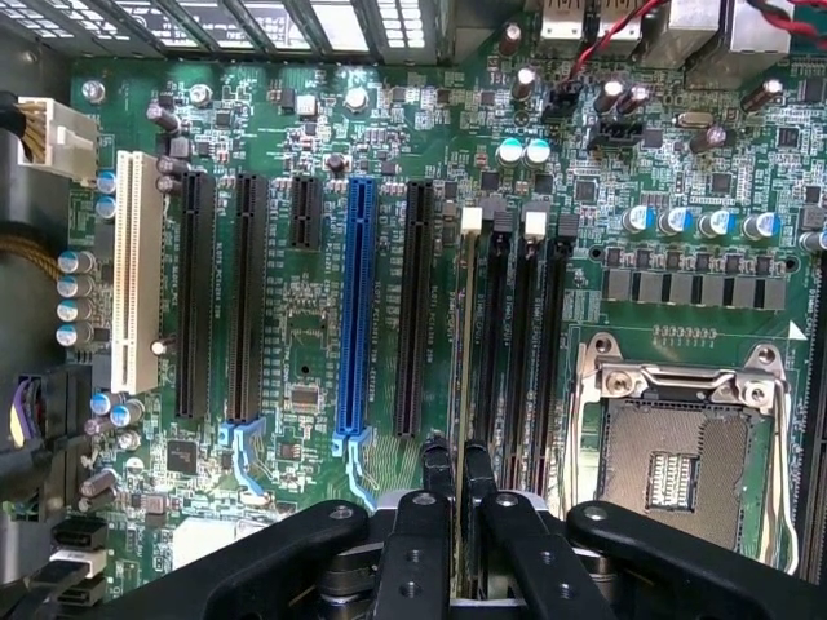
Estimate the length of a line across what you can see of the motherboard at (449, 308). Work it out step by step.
Physical size ≈ 26.7 cm
Edges: (82, 323), (817, 295)
Size in pixels = √((817 − 82)² + (323 − 295)²) = 736 px
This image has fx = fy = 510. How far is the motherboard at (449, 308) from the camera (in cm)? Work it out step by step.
Distance from the camera = focal length × physical size / size in pixels = 510 × 26.7 / 736 = 18.5 cm
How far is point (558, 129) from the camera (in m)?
0.177
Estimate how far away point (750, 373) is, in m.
0.172
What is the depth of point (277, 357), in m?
0.190
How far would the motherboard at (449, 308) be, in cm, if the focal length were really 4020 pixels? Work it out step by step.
Distance from the camera = focal length × physical size / size in pixels = 4020 × 26.7 / 736 = 145.8 cm
